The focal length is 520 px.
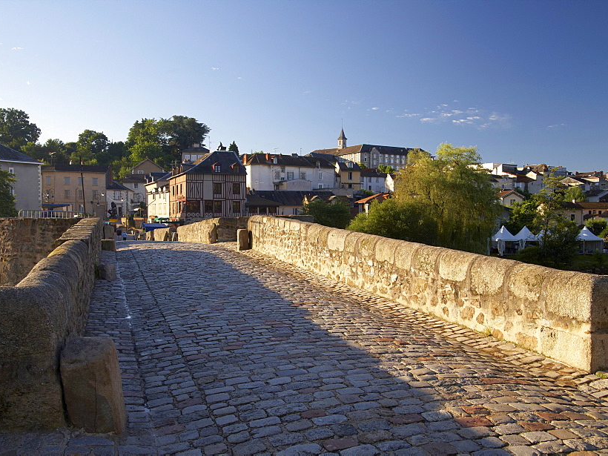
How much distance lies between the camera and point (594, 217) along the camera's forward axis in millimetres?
79165

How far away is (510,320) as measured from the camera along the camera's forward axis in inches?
234

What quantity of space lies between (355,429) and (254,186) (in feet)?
235

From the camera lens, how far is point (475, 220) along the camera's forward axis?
127 feet

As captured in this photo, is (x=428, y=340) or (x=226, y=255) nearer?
(x=428, y=340)

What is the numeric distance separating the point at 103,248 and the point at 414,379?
13.4 m

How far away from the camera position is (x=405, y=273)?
8154 mm

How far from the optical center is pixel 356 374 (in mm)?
4737

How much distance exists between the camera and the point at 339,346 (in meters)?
5.72

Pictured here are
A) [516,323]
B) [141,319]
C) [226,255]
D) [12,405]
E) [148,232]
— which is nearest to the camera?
[12,405]

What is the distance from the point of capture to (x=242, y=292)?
9061 mm

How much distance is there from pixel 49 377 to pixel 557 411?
3.69 m

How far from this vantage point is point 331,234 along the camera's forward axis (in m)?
11.0

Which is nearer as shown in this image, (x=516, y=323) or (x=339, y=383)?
(x=339, y=383)

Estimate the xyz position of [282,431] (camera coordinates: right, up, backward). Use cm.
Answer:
(-15, -141, -359)

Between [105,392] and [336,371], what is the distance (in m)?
2.19

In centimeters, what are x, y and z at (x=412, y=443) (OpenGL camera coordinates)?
(70, -140, -337)

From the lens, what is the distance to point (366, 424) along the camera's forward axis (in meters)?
3.65

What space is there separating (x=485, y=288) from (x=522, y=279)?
65cm

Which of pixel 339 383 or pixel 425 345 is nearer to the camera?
pixel 339 383

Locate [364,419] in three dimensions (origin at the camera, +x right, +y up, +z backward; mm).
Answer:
(434, -1377, -3735)

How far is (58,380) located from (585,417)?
3.79 metres

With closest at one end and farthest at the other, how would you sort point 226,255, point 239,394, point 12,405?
1. point 12,405
2. point 239,394
3. point 226,255
